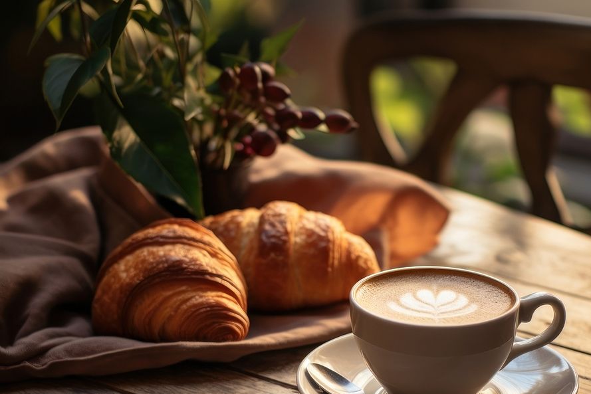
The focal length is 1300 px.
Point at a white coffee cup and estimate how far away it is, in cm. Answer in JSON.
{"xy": [442, 331], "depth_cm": 66.0}
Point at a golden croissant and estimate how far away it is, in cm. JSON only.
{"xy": [292, 255], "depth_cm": 84.1}
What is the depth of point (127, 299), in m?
0.79
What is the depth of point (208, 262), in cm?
80.0
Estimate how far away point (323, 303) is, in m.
0.86
